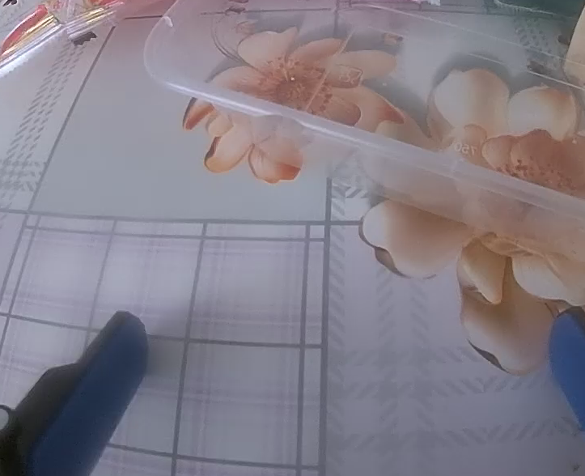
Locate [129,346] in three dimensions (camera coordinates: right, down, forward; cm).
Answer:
(-3.6, 2.4, 10.4)

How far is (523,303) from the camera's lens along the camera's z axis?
4.86 inches

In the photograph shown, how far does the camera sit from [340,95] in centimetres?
16.3

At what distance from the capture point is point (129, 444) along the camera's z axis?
0.385 ft

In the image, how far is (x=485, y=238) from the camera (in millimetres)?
135

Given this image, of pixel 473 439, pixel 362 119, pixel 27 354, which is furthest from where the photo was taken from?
pixel 362 119

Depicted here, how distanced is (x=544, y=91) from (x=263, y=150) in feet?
0.331

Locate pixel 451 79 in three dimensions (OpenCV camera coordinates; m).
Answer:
(0.055, -0.055, 0.161)

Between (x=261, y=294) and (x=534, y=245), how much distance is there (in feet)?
0.255

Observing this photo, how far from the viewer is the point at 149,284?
140 mm

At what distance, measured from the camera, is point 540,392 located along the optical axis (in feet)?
0.365

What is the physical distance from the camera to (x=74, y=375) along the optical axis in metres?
0.083

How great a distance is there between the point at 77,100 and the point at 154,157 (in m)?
0.051

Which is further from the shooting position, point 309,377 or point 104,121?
point 104,121

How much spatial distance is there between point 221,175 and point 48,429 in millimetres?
102

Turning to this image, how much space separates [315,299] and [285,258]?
0.015 m

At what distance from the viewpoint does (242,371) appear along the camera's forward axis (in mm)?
125

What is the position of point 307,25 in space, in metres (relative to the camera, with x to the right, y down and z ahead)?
(0.005, -0.083, 0.183)

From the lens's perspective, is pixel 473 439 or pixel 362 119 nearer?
pixel 473 439

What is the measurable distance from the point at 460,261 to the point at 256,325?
5.8 centimetres

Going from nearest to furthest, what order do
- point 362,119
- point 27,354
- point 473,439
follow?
point 473,439 < point 27,354 < point 362,119

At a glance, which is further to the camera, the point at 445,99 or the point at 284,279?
the point at 445,99

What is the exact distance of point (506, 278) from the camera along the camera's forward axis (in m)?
0.128
